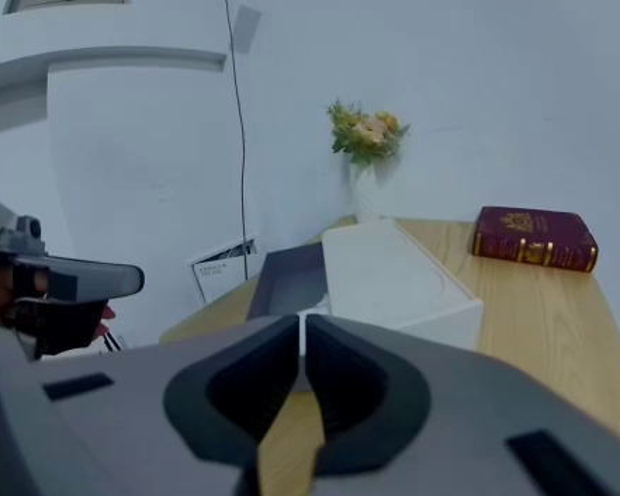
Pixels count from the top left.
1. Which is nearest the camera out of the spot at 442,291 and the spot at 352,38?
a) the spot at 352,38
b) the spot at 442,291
b
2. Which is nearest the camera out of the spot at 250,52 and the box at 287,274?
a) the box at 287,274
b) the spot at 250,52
a
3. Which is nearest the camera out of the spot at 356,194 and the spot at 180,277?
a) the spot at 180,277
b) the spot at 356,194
b
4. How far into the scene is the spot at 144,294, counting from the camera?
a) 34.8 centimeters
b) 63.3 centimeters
b
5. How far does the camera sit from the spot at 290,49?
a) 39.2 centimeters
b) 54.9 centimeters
b
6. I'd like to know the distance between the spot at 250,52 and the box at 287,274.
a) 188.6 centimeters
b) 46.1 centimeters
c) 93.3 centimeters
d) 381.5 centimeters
c
